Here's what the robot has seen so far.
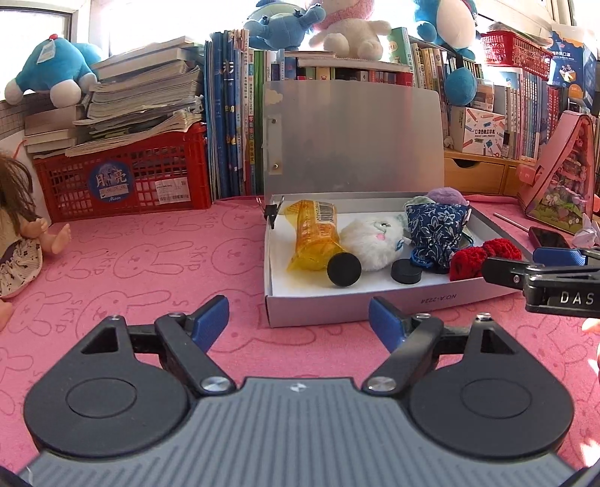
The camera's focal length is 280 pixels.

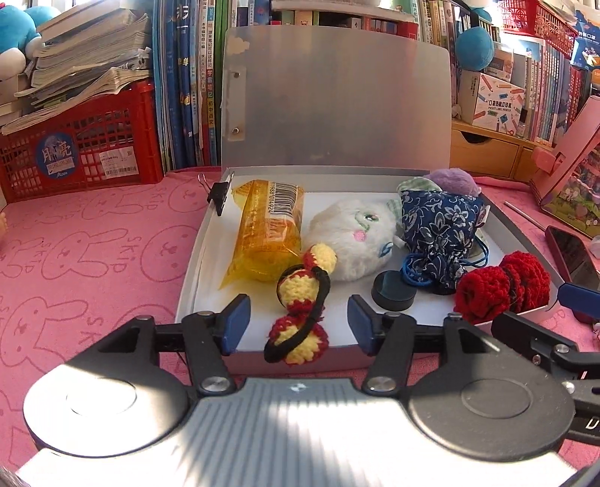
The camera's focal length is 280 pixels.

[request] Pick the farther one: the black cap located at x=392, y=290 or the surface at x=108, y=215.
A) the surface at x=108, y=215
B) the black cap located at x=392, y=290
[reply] A) the surface at x=108, y=215
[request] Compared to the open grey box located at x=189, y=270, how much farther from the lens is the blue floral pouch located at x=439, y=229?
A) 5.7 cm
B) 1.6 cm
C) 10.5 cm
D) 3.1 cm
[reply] D) 3.1 cm
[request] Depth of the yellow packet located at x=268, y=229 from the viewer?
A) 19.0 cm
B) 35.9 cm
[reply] A) 19.0 cm
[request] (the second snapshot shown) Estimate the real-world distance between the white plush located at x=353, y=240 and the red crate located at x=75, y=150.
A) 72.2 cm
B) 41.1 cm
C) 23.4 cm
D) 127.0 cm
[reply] B) 41.1 cm
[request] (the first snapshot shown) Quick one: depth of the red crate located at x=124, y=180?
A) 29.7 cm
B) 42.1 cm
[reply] B) 42.1 cm
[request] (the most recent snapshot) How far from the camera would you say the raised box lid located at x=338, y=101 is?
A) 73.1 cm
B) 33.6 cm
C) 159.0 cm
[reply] B) 33.6 cm
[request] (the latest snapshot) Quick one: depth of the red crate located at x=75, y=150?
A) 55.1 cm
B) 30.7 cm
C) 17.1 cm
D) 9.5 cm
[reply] B) 30.7 cm
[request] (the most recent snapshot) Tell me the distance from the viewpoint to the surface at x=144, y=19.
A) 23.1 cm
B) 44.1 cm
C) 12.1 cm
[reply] A) 23.1 cm
